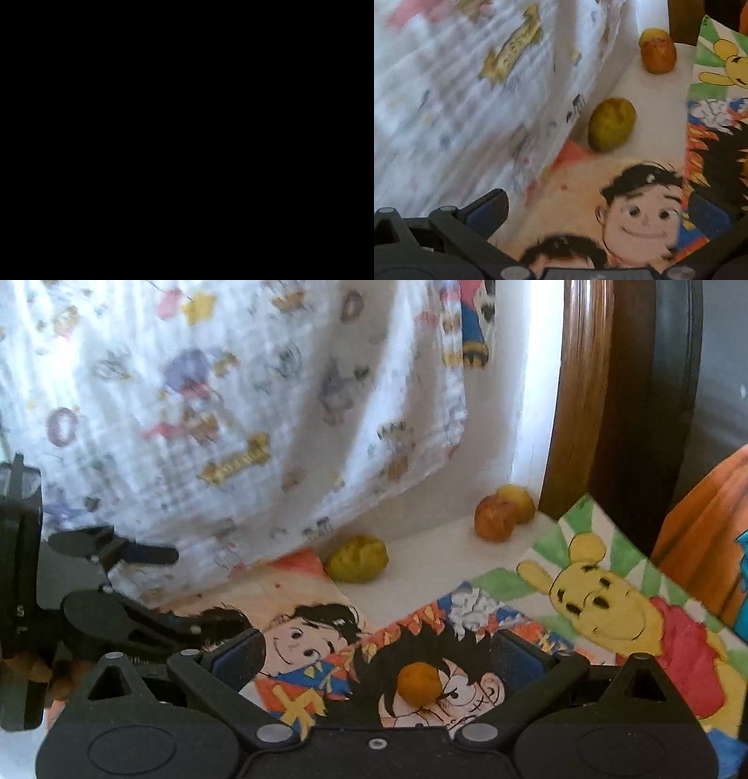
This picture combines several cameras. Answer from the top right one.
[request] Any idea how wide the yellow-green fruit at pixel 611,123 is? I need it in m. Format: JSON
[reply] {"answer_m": 0.049}
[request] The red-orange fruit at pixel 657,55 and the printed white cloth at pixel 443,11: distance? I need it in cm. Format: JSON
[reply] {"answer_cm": 38.5}
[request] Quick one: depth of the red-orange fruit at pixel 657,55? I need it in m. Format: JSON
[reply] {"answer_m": 0.457}
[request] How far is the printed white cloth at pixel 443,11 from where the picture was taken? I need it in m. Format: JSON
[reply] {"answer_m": 0.120}
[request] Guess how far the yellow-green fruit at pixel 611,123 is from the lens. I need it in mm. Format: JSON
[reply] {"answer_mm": 310}
